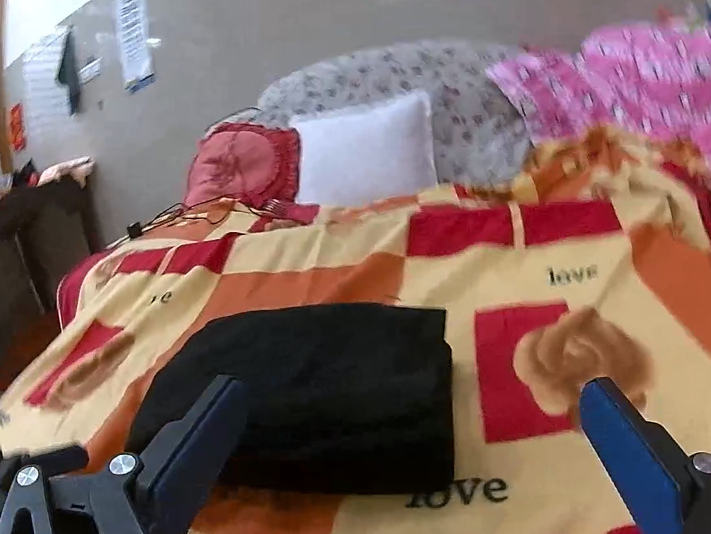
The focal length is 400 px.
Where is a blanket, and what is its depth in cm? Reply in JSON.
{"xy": [607, 263], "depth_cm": 37.6}
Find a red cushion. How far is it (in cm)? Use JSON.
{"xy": [250, 163], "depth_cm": 100.6}
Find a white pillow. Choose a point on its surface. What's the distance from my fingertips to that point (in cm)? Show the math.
Where the fingertips would meet: pixel (416, 372), depth ≈ 12.9 cm
White pillow: pixel (373, 151), depth ≈ 96.3 cm
Forward = object depth − fingertip depth = 96.3 − 12.9 = 83.4 cm
Right of the fingertips ≈ -9.9 cm
Down from the fingertips ≈ -31.1 cm
Distance = √(forward² + right² + down²) = √(83.4² + (-9.9)² + (-31.1)²) = 89.6 cm
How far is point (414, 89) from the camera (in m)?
1.06
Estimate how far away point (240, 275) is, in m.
0.46
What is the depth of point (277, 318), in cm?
27.7
